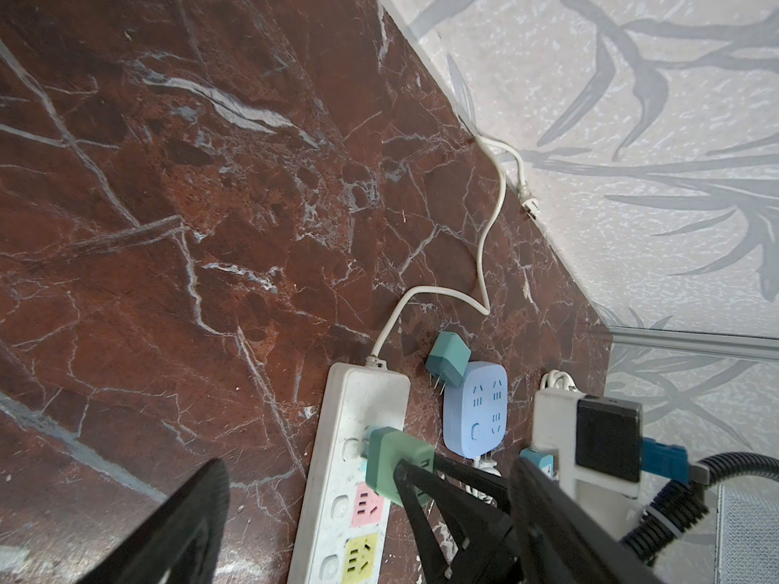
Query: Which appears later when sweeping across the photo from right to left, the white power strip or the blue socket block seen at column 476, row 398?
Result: the white power strip
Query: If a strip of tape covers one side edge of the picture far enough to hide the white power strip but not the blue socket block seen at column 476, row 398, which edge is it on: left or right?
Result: left
